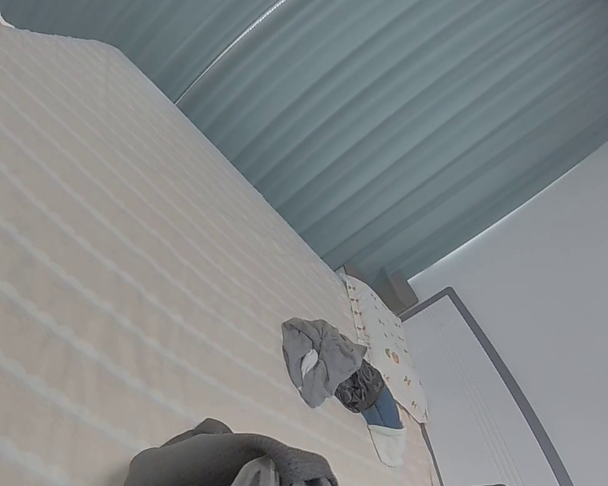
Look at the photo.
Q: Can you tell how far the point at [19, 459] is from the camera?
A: about 0.18 m
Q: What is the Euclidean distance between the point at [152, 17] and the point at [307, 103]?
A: about 0.90 m
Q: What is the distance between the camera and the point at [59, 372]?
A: about 0.28 m
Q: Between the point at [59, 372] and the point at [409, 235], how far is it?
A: about 1.91 m
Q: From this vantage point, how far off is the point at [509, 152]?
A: about 1.73 m
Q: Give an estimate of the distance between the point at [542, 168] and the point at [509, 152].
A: about 0.29 m
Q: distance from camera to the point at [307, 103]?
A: about 1.61 m
